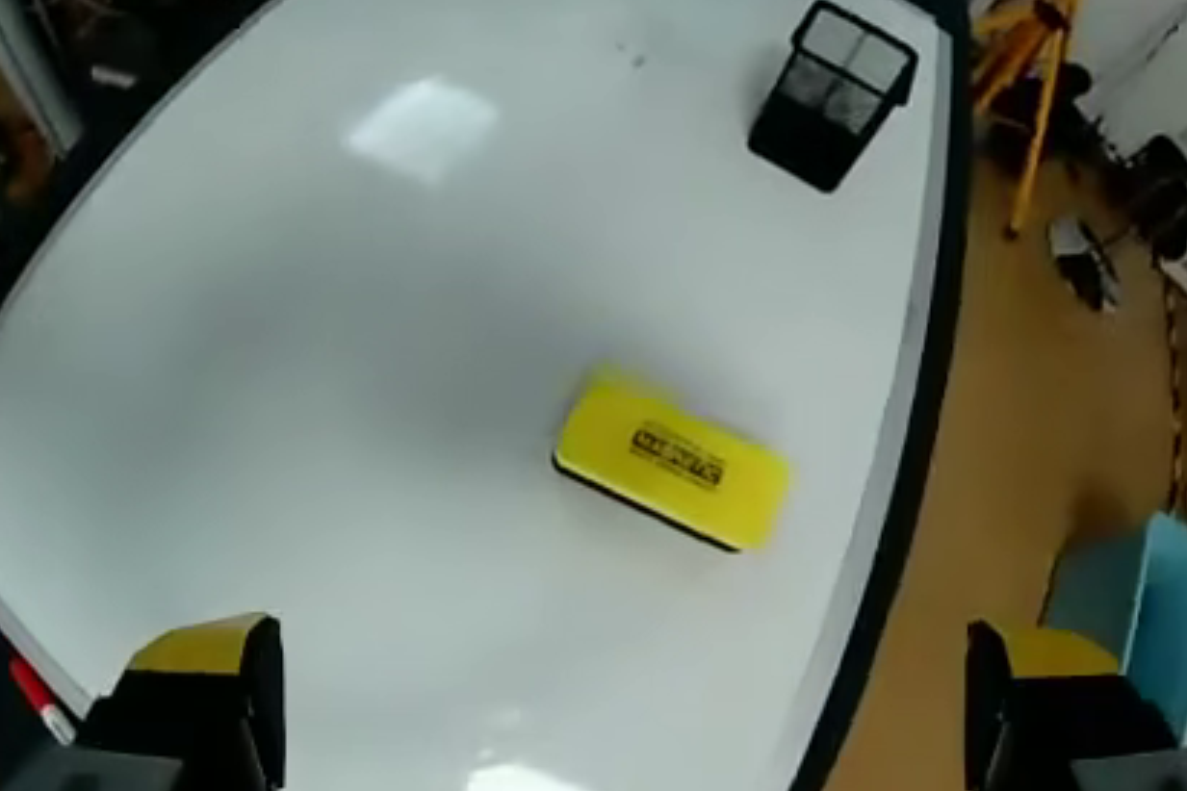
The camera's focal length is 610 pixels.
What's the span of the yellow eraser at 631,446 along its longest direction?
Answer:
Roughly 4.4 in.
Before the grasp: does the yellow eraser at 631,446 fit within a 1.4 in grip aperture? Reply YES or NO.
Answer:
NO
From the camera, how far is the yellow eraser at 631,446?
Answer:
Somewhere near 11.1 in.
